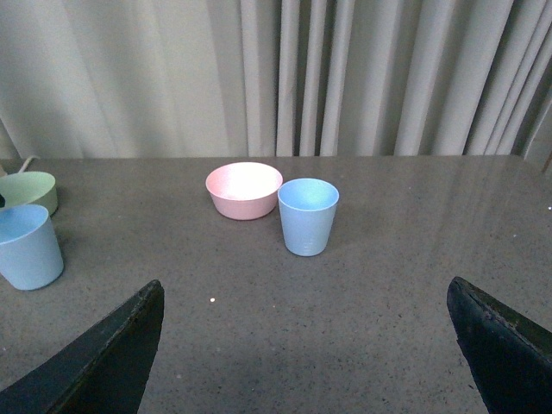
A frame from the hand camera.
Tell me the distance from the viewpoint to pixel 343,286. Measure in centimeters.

41.4 centimeters

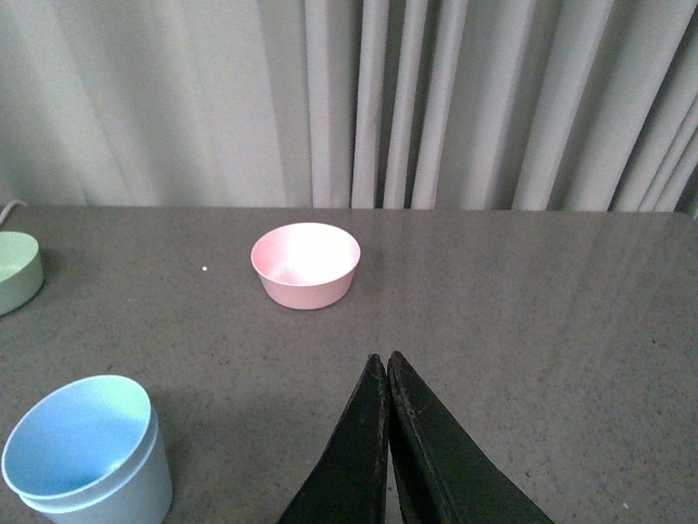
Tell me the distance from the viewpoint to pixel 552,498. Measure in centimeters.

30.9 centimeters

